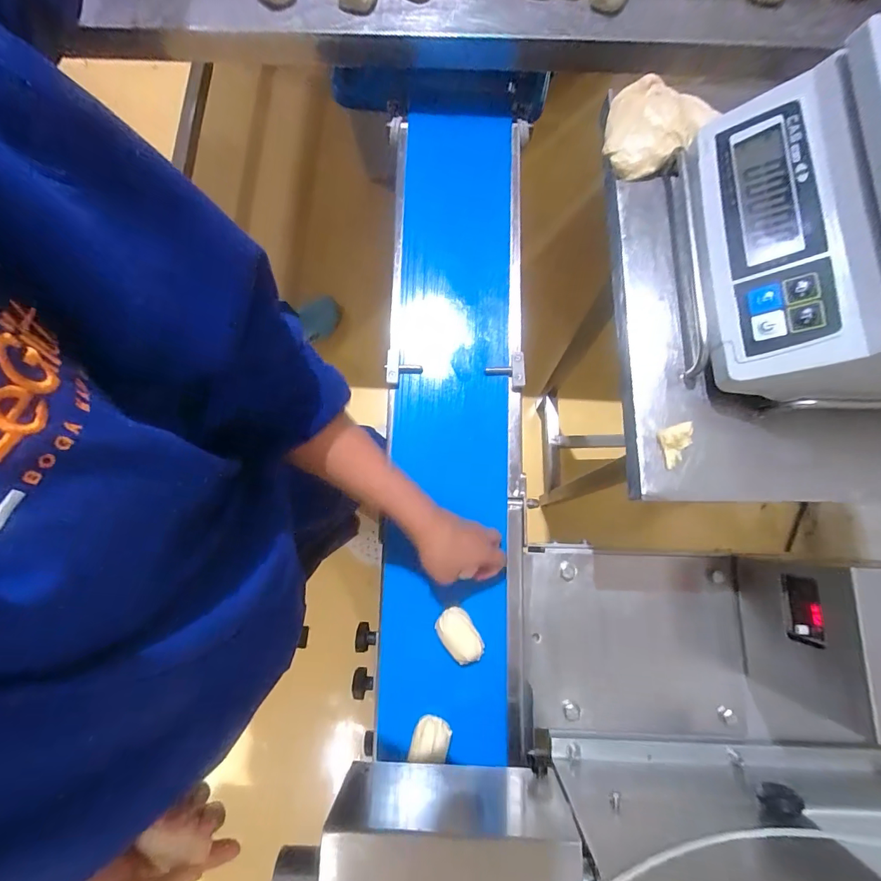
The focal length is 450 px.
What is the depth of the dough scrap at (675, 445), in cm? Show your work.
Edge pixels: (673, 425), (673, 469)
Actual span ≈ 3.7 cm
Span in the image = 469 − 425 = 44 px
Depth = focal length × actual span / span in the image = 450 × 3.7 / 44 = 37.8 cm
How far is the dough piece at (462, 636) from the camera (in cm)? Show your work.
Edge pixels: (444, 609), (475, 662)
Actual span ≈ 7.4 cm
Span in the image = √((475 − 444)² + (662 − 609)²) = 61 px
Depth = focal length × actual span / span in the image = 450 × 7.4 / 61 = 54.6 cm
